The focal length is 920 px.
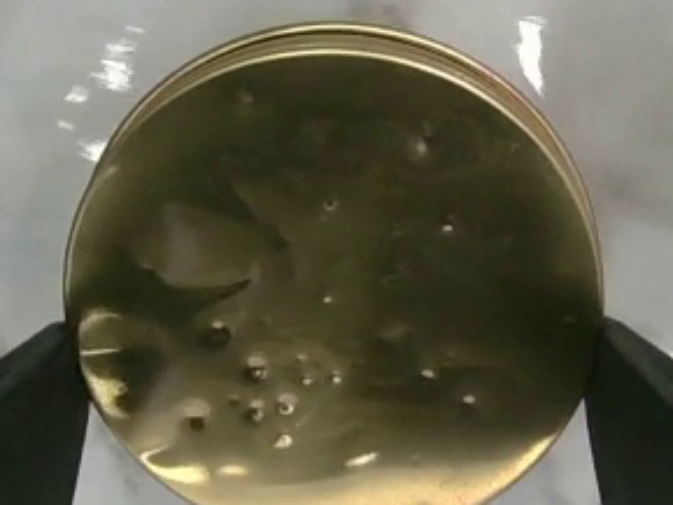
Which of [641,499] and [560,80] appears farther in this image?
[560,80]

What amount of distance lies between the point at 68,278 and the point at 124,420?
25 millimetres

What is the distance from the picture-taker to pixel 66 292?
138 mm

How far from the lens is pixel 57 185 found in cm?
16.7

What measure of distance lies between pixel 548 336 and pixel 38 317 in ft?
0.32

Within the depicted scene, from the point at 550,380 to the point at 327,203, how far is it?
0.04 m

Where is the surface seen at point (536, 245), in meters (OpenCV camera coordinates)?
(0.029, -0.001, 0.132)

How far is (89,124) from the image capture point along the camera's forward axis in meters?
0.16

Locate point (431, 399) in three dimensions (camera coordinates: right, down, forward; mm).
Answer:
(15, 23, 142)

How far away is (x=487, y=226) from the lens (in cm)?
13.1

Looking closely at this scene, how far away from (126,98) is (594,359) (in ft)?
0.29

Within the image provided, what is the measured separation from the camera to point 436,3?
148mm

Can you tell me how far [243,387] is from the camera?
14.3cm

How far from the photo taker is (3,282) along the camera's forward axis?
0.575 feet

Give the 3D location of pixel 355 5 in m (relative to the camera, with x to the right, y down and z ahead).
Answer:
(0.003, -0.041, 0.149)

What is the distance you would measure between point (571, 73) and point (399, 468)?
0.07m

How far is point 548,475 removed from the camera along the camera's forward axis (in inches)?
7.12

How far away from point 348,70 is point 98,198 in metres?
0.04

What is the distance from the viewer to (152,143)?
12.8cm
